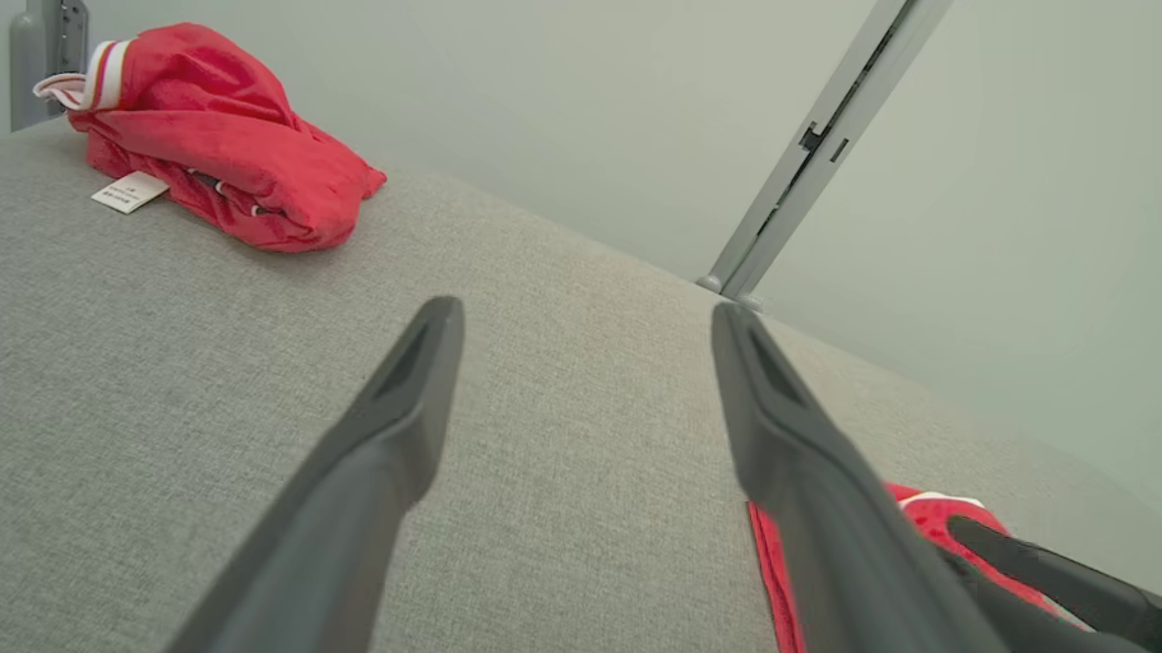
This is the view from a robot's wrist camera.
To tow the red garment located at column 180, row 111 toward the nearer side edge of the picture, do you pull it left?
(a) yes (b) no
(a) yes
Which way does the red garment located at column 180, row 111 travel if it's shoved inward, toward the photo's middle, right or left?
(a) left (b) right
(b) right
